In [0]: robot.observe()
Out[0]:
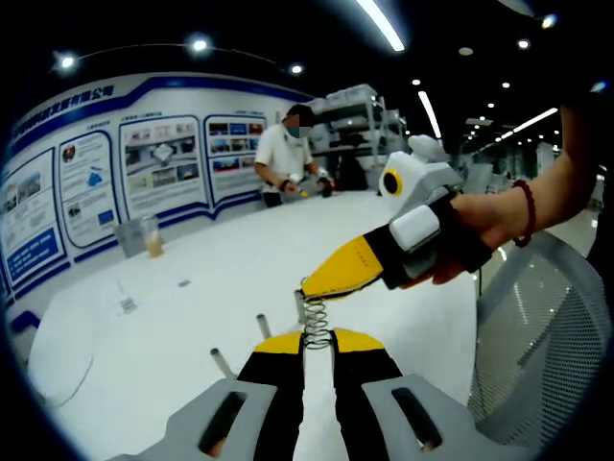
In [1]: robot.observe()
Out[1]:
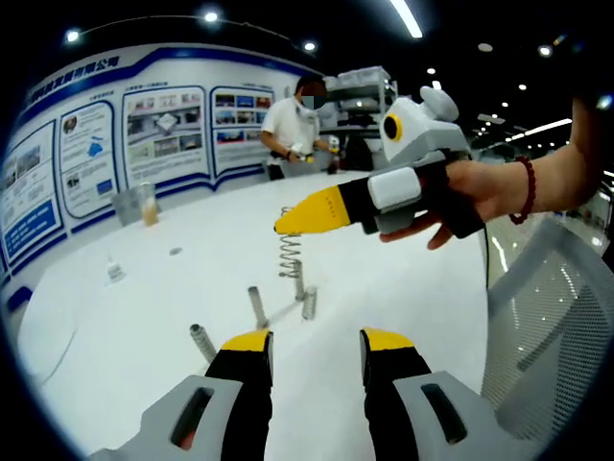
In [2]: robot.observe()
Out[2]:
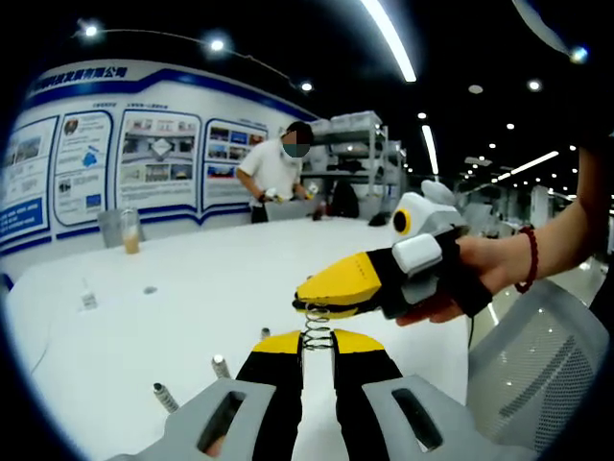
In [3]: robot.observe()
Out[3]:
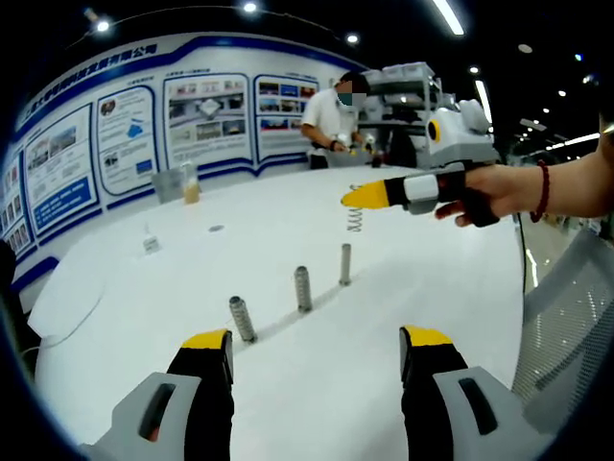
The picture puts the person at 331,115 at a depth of 1.31 m.
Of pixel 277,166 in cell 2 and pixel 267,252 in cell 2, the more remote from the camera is pixel 277,166 in cell 2.
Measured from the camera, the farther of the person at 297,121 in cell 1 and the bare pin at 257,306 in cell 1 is the person.
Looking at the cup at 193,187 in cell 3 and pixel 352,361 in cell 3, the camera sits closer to pixel 352,361 in cell 3.
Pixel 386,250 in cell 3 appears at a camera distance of 0.34 m.
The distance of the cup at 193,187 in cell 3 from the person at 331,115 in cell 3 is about 1.11 m.
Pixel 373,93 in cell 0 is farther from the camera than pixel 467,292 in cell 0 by 1.79 m.
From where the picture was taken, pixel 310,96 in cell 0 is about 3.16 m away.
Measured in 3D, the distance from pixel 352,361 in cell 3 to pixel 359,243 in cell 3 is 0.24 m.
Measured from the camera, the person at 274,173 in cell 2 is 1.50 m away.
